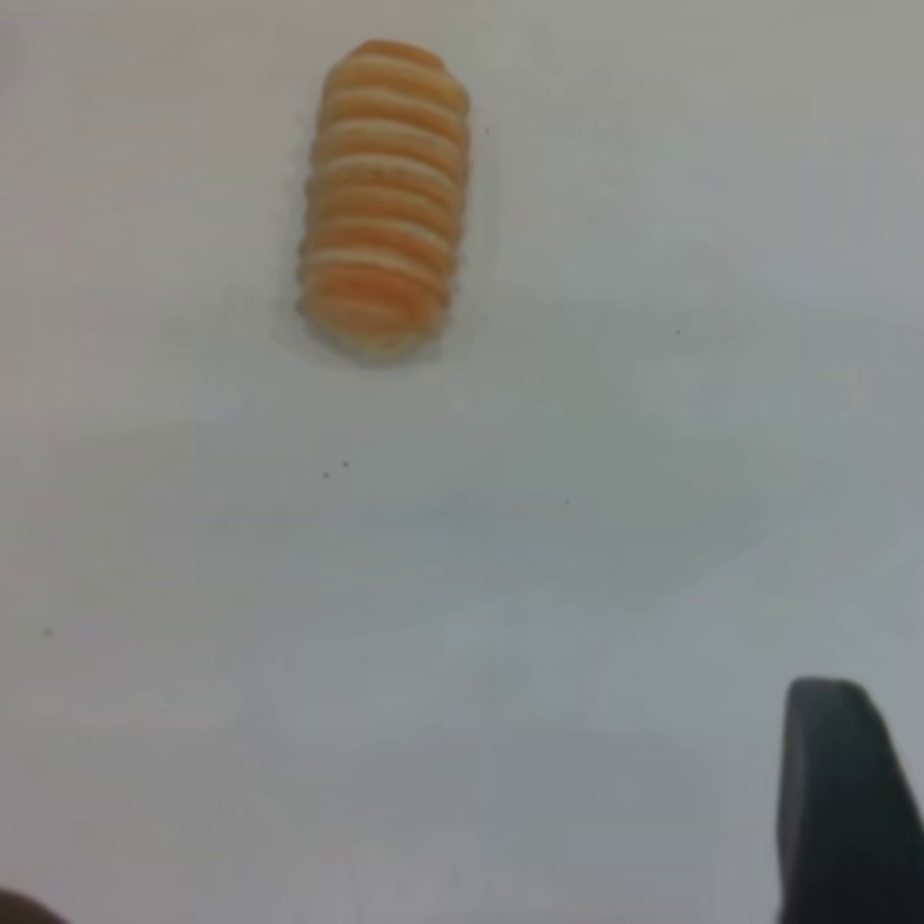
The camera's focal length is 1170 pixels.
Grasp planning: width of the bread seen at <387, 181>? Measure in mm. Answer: 63
